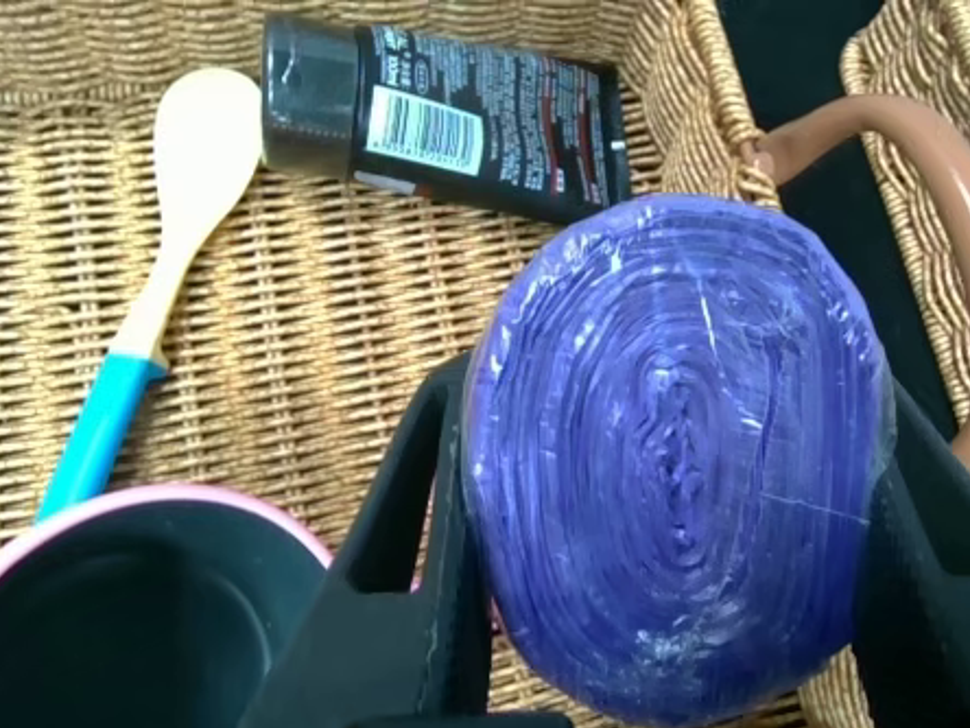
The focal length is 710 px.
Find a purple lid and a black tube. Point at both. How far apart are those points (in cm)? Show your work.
Purple lid: at (669, 447), depth ≈ 8.4 cm
Black tube: at (448, 114), depth ≈ 23.1 cm
Difference across the image ≈ 11.2 cm
Depth difference = 23.1 - 8.4 = 14.7 cm
Total distance = √(difference across the image² + depth difference²) = √(11.2² + 14.7²) = 18.5 cm
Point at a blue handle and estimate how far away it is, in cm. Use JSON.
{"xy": [103, 427], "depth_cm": 21.1}
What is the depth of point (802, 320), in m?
0.09
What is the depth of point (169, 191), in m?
0.24
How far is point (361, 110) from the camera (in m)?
0.22
